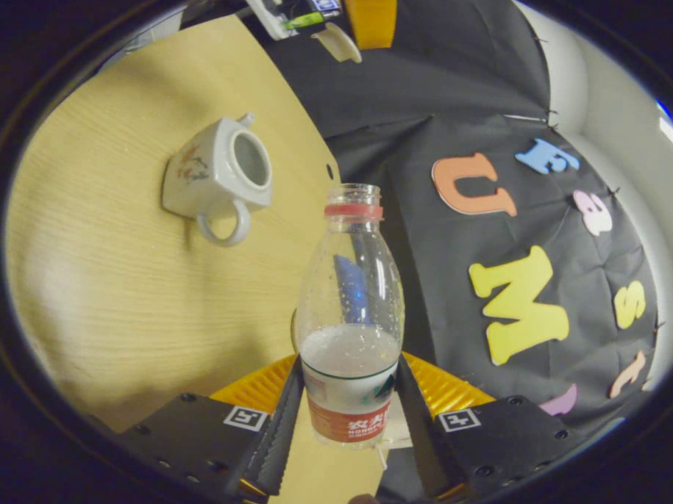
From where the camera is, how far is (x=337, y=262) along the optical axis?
11.0cm

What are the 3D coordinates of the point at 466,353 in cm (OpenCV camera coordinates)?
(33.9, 30.6, 49.8)

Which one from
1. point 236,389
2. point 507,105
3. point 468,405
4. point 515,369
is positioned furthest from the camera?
point 507,105

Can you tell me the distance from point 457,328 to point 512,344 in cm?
18.5

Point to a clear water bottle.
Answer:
(349, 306)

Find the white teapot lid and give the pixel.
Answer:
[337,42]

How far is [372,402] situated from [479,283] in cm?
58.8

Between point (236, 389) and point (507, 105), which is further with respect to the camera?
point (507, 105)

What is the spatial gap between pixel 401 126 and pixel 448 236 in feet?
2.042

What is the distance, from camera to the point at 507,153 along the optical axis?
715 millimetres

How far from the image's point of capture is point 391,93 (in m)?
0.707

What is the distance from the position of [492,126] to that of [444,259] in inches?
33.67

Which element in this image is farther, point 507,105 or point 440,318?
point 507,105

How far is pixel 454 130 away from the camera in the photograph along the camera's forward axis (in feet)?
2.647

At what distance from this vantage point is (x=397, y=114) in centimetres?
82.5

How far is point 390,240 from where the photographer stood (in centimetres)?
68.1

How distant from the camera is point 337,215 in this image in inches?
4.46

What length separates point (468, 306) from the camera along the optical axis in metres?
0.547

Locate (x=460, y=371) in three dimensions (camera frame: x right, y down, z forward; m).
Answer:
(0.322, 0.362, 0.482)
